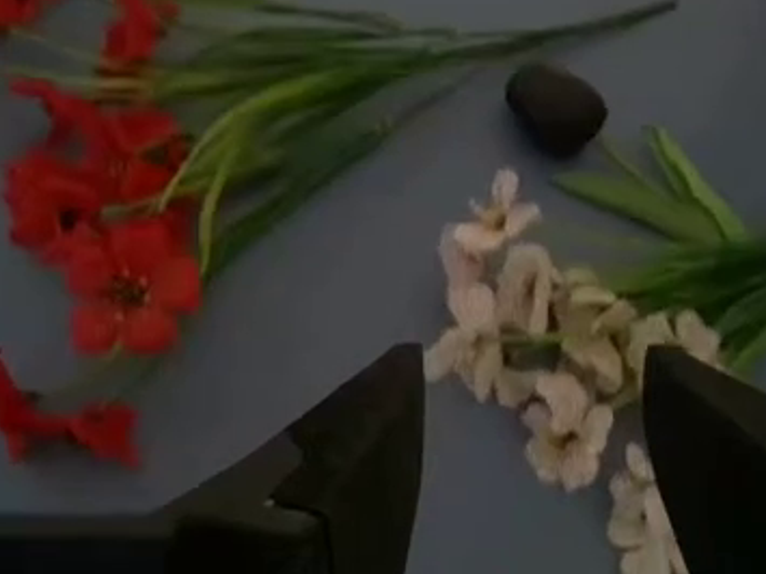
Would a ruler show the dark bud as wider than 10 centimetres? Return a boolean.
False
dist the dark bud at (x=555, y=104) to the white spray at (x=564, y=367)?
About 12.3 centimetres
